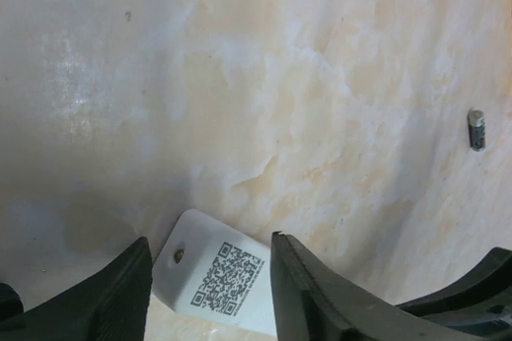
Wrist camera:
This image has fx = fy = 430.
depth to the dark battery located at <475, 115> ... 32.4 centimeters
side shift to align with the dark battery located at <475, 115> ... Right 19.8 centimeters
